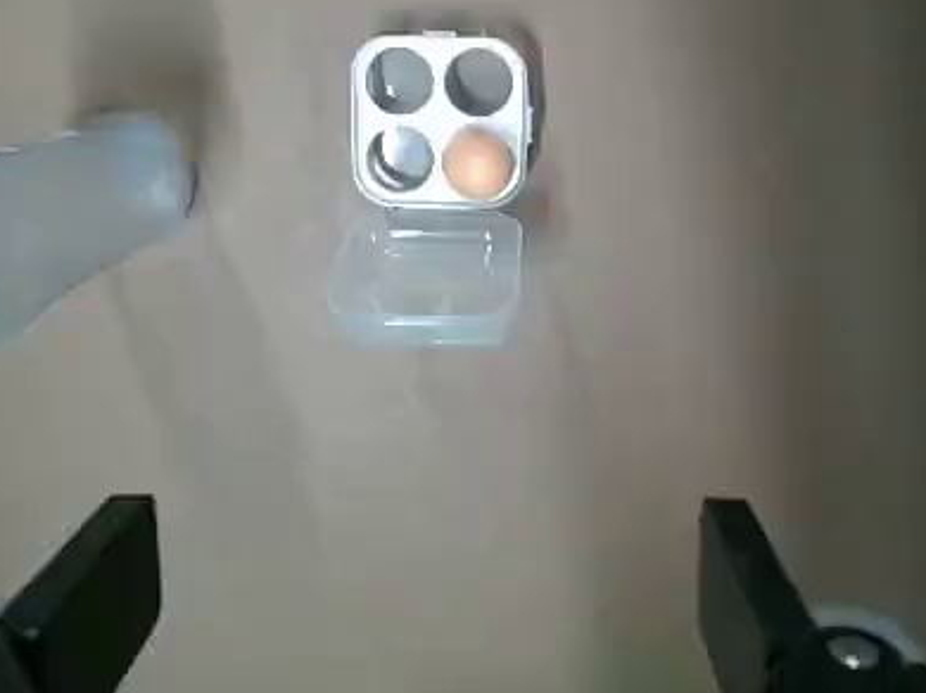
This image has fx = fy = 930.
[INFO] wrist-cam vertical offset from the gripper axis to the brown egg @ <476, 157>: 3.4cm up
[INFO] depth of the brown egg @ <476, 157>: 53.7cm
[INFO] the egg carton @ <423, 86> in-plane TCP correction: 3.5cm left, 7.5cm up
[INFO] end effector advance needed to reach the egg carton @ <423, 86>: 41.4cm
